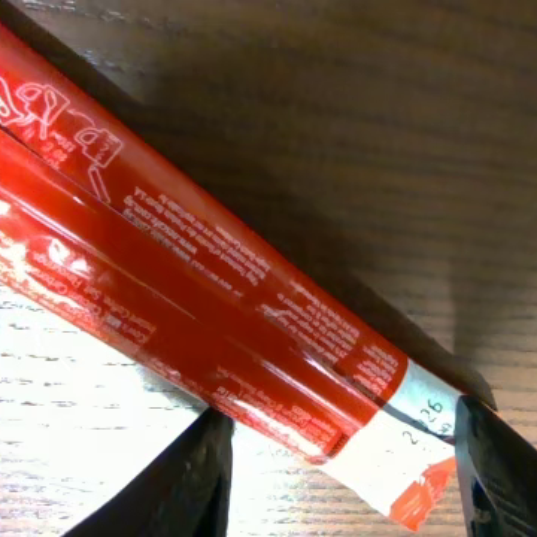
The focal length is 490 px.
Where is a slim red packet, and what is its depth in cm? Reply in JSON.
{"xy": [5, 169], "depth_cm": 6.6}
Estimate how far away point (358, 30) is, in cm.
7.4
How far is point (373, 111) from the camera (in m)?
0.08
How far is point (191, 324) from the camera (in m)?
0.08
